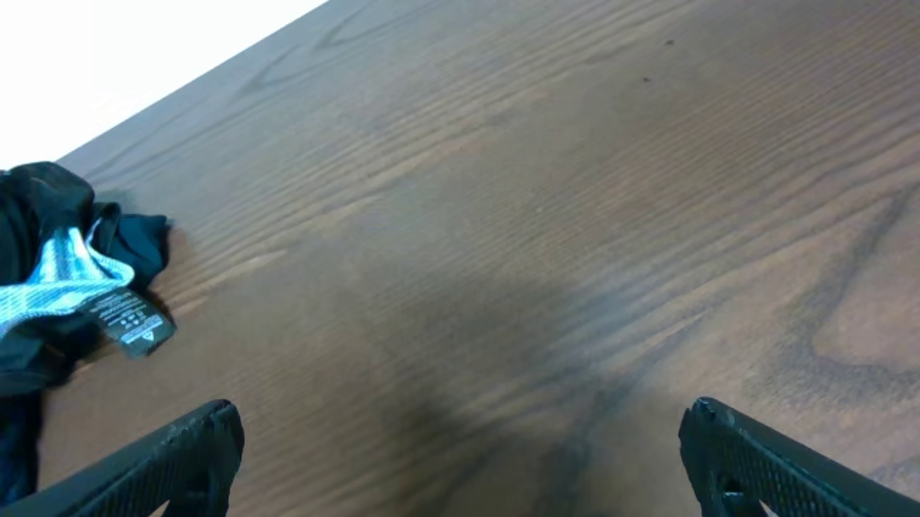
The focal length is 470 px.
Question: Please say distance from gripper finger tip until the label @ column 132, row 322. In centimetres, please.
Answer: About 28.3 centimetres

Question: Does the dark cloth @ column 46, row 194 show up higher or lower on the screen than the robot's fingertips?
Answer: Higher

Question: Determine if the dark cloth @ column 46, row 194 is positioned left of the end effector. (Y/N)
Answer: Y

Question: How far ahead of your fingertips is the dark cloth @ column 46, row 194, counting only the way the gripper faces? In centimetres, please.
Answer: About 23.9 centimetres

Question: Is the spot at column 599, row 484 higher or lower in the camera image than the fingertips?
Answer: Lower

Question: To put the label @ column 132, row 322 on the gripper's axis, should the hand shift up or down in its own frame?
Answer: Down

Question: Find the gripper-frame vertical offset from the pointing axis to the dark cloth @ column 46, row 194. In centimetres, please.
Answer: Down by 3.0 centimetres

